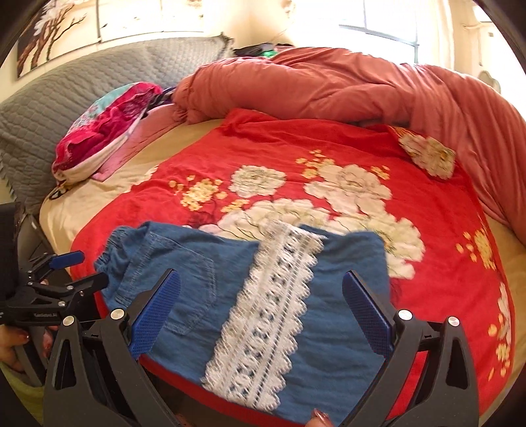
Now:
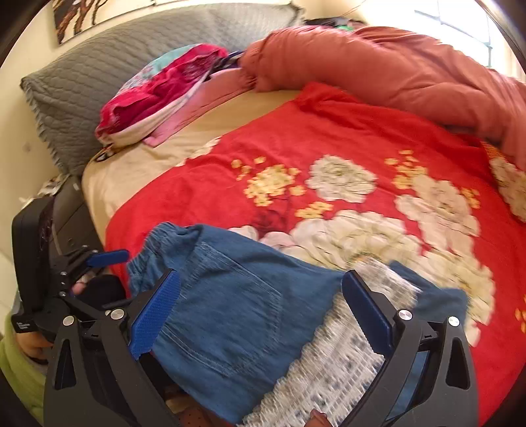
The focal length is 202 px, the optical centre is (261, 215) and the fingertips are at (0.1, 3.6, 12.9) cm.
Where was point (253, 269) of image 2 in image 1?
[189, 246]
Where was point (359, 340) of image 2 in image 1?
[278, 278]
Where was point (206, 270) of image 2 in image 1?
[155, 249]
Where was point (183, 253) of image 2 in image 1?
[137, 242]
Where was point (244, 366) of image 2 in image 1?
[194, 321]
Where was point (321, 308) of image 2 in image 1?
[246, 265]
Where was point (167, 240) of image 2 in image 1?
[124, 234]
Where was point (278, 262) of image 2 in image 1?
[208, 240]
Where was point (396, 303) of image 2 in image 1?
[305, 249]
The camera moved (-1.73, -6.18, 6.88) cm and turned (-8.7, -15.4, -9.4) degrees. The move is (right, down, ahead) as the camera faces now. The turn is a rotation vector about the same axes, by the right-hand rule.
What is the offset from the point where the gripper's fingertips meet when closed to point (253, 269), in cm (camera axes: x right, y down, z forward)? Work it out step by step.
In image 1: (189, 246)
Lens distortion: small
Corrected for the turn = (189, 246) rotated by (8.7, 15.4, 9.4) degrees = (245, 207)
Shift in y = 207 - 269 = -62 px
Pixels from centre = 207 - 215 = -8 px
Depth = (focal length × move down - pixels from centre × move ahead) / shift = (202 × (-6.18) - (-8) × 6.88) / (-62) = (-1248.36 - (-55.04)) / (-62) = -1193.32 / (-62) = 19.2 cm
Right of the camera = (x - centre x) × depth / focal length = (253 - 261) × 19.2 / 202 = -0.8 cm
Down from the camera = (y - centre y) × depth / focal length = (269 - 215) × 19.2 / 202 = 5.1 cm
From the fingertips = (right, down, depth) - fingertips = (-0.8, 5.1, 19.2) - (0.1, 3.6, 12.9) = (-0.9, 1.5, 6.3) cm
Between the fingers? no
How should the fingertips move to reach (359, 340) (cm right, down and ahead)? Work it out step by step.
In image 1: (278, 278)
Lens distortion: too large to triangulate
Depth ≈ 12.8 cm
Right of the camera ≈ 8.1 cm
Down from the camera ≈ 10.2 cm
From the fingertips = (right, down, depth) - fingertips = (8.1, 10.2, 12.8) - (0.1, 3.6, 12.9) = (8.0, 6.6, -0.1) cm
Between the fingers? no
